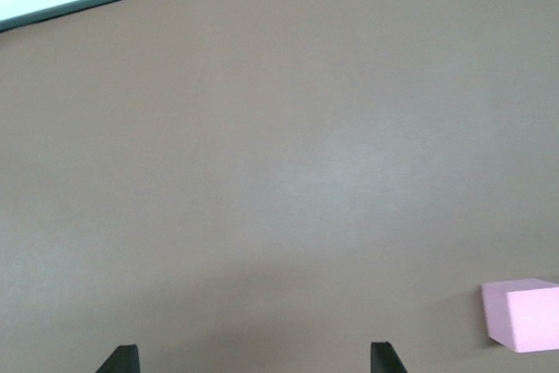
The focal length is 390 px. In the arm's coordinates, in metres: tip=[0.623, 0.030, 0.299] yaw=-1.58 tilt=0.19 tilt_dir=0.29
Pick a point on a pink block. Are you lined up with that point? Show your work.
Pink block: at (529, 317)
Going straight down, the gripper lands at: (285, 271)
Gap right in the image ≈ 0.247 m
Gap up in the image ≈ -0.043 m
Image right, in the arm's axes = (cos(yaw), sin(yaw)) = (cos(-1.58), sin(-1.58)) = (-0.009, -1.000)
Image up, in the arm's axes = (-sin(yaw), cos(yaw)) = (1.000, -0.009)
Move = gap right · image right + gap up · image up = 0.247 · (-0.009, -1.000) + (-0.043) · (1.000, -0.009) = (-0.045, -0.247) m
Target = tip + move = (0.623, 0.030) + (-0.045, -0.247) = (0.578, -0.217) m
Distance to move = √((-0.045)² + (-0.247)²) = 0.251 m
Lined up (within 0.02 m)? 0.251 ≥ 0.02, so no
